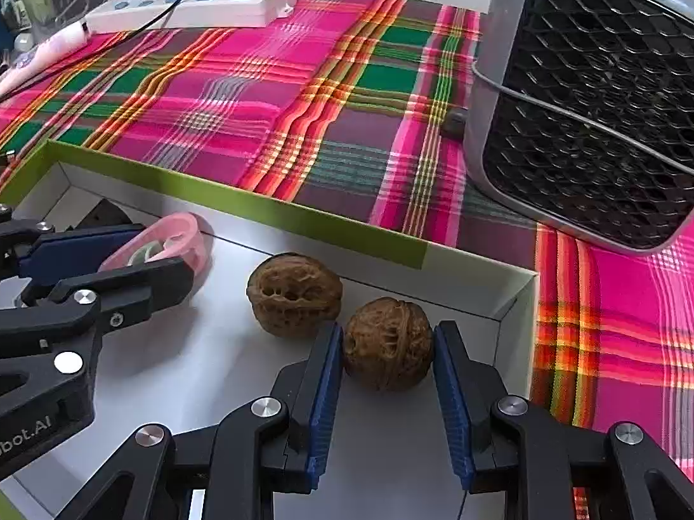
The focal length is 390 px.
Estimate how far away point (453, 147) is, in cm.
20.3
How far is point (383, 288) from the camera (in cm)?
14.4
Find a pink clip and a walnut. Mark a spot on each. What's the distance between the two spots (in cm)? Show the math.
Pink clip: at (172, 236), depth ≈ 13.5 cm
Walnut: at (292, 294), depth ≈ 11.9 cm
Gap across the image ≈ 5.6 cm
Depth gap = 13.5 − 11.9 = 1.6 cm
Total distance = √(gap across the image² + depth gap²) = √(5.6² + 1.6²) = 5.8 cm
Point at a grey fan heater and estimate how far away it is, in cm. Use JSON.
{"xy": [624, 73], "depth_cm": 10.4}
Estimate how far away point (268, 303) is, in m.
0.12
